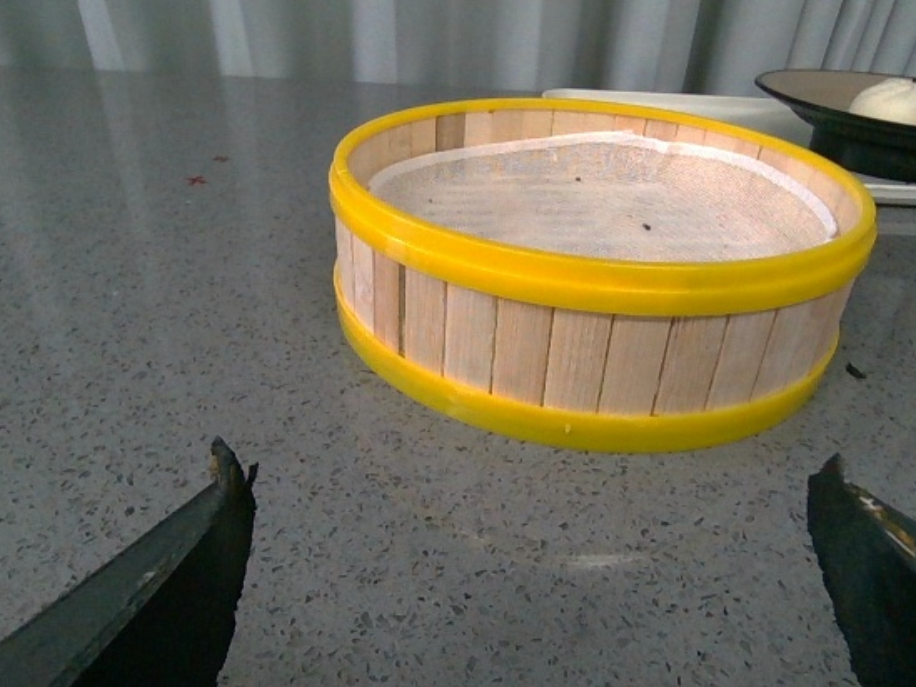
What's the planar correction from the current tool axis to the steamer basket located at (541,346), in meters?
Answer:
You'd move 0.015 meters to the right and 0.032 meters down.
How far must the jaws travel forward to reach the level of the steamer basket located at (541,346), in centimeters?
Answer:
Still 10.4 centimeters.
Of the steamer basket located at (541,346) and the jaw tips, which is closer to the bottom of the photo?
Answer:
The jaw tips are closer to the bottom edge than the steamer basket located at (541,346).
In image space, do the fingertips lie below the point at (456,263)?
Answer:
Yes.
